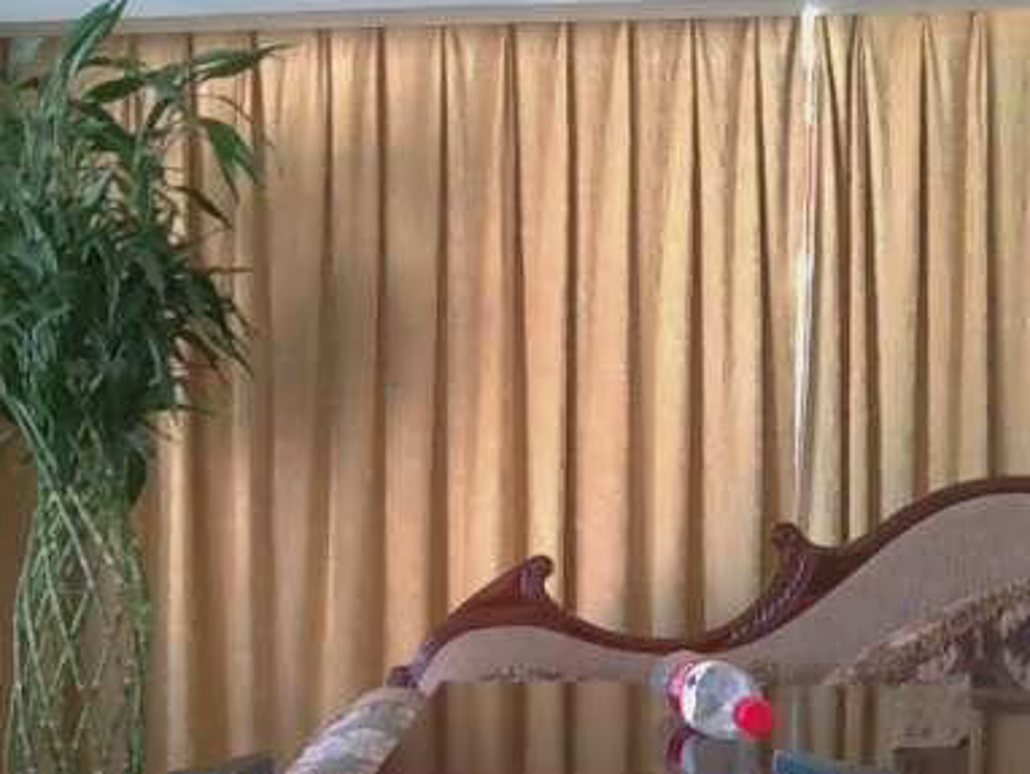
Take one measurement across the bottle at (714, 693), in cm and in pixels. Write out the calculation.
True size ≈ 6.7 cm
Edge pixels: (708, 733), (719, 661)
Apparent size = √((719 - 708)² + (733 - 661)²) = 73 px
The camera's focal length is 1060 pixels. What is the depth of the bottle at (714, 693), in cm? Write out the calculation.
Depth = focal length · true size / apparent size = 1060 · 6.7 / 73 = 97.3 cm
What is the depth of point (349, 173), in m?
2.954
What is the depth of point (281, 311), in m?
2.975
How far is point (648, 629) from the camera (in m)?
2.932
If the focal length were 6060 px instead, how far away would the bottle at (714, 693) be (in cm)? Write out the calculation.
Depth = focal length · true size / apparent size = 6060 · 6.7 / 73 = 556.2 cm
